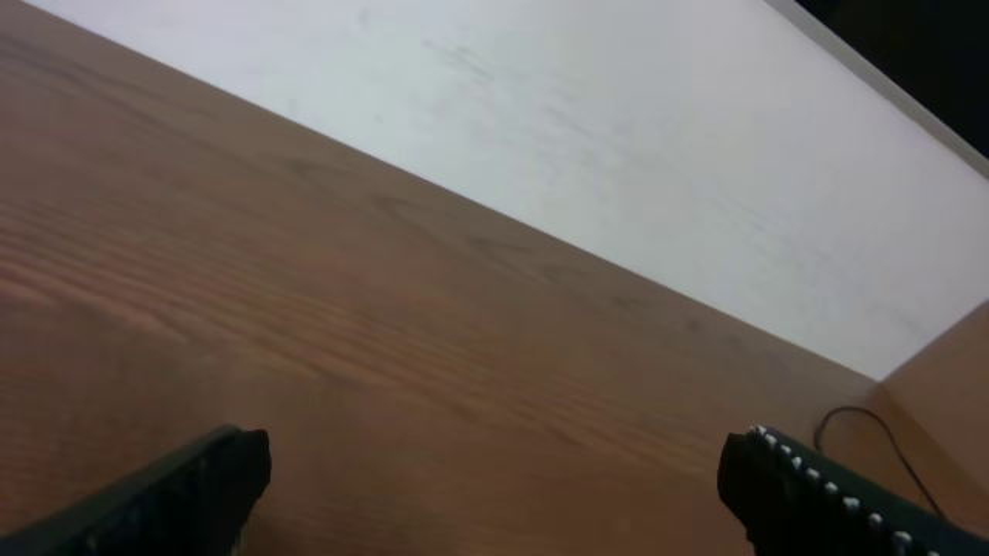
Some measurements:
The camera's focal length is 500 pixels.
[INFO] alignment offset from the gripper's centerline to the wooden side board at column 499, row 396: right by 2 millimetres, down by 170 millimetres
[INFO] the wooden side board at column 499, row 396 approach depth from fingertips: 227 millimetres
